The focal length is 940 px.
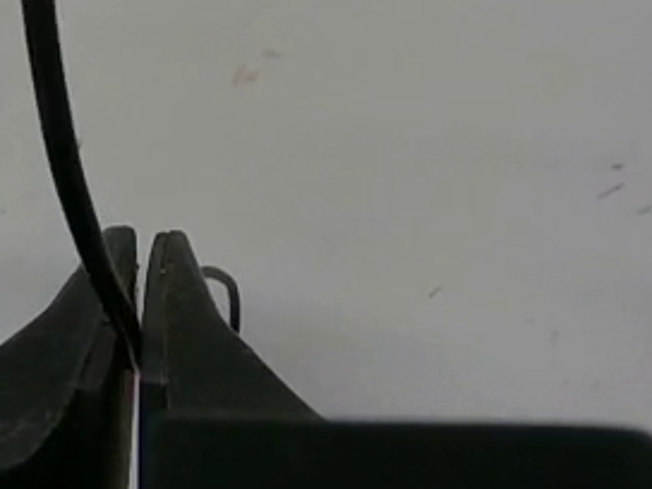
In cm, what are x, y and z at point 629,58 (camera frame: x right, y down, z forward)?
(12.9, -8.1, 42.1)

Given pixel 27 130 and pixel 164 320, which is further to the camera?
pixel 27 130

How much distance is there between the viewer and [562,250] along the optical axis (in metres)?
0.386

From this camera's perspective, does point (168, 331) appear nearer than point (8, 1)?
Yes

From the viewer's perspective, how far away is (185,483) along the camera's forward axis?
33mm

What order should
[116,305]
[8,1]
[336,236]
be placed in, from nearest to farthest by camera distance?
[116,305] → [336,236] → [8,1]

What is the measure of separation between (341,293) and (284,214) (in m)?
0.047

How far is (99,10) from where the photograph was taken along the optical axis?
503mm

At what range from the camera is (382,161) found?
1.380ft

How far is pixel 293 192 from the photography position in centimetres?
42.2

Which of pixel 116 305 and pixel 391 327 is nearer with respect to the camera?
pixel 116 305

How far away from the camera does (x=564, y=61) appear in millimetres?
428

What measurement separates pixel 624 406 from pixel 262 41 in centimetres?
23.5

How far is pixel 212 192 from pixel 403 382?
0.407ft

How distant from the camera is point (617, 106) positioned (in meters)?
0.412

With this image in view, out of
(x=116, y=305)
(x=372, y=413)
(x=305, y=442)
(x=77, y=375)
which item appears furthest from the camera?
(x=372, y=413)

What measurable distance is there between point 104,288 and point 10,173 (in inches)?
14.69

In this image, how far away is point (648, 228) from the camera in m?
0.383

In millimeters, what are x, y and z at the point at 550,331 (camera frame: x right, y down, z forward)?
(81, 31, 371)

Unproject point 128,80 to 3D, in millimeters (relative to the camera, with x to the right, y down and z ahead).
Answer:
(-102, -85, 474)

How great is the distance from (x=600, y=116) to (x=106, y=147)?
227mm

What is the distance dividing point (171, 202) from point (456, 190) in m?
0.128

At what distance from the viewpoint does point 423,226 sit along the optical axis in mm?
402
